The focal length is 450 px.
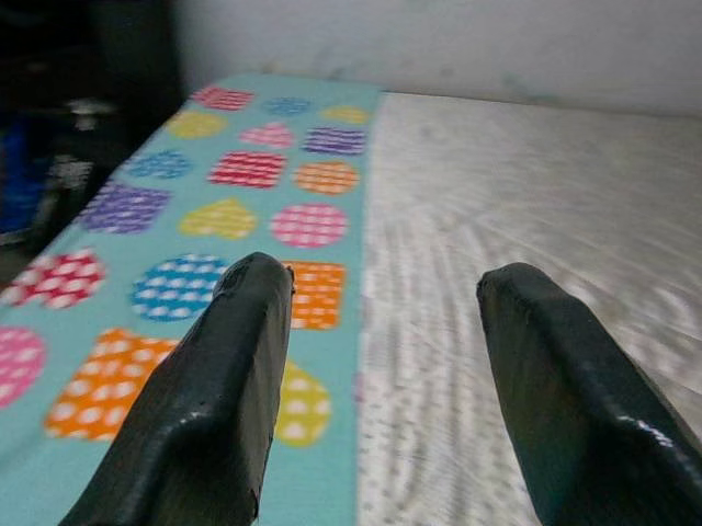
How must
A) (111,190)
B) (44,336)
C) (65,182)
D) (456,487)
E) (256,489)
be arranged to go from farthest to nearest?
1. (65,182)
2. (111,190)
3. (44,336)
4. (456,487)
5. (256,489)

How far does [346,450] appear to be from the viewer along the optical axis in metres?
0.449

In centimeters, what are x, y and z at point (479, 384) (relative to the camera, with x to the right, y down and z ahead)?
(15.2, 14.5, 52.6)

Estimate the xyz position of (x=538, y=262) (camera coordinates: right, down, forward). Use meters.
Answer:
(0.300, 0.002, 0.714)

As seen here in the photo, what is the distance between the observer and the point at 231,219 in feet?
2.508

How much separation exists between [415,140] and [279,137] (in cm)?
31.7

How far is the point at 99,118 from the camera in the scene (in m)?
1.094

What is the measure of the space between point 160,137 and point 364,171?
17.74 inches

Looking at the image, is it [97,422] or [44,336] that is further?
[44,336]

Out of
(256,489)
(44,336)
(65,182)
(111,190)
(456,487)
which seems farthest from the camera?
(65,182)

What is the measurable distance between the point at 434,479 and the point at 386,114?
3.077 feet

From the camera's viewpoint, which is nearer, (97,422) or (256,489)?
(256,489)

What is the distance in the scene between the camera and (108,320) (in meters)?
0.572

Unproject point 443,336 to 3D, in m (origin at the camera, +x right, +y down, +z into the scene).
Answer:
(0.120, 0.099, 0.580)

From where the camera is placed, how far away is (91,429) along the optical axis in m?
0.454

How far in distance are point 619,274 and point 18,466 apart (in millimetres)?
808

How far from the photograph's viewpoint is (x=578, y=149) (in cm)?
106.7

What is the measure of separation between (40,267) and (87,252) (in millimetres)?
64

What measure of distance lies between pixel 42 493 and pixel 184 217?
1.496 ft

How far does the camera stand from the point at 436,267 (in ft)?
2.262

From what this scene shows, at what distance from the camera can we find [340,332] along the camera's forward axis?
576 millimetres

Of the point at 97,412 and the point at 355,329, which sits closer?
the point at 97,412

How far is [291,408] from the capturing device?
0.484m
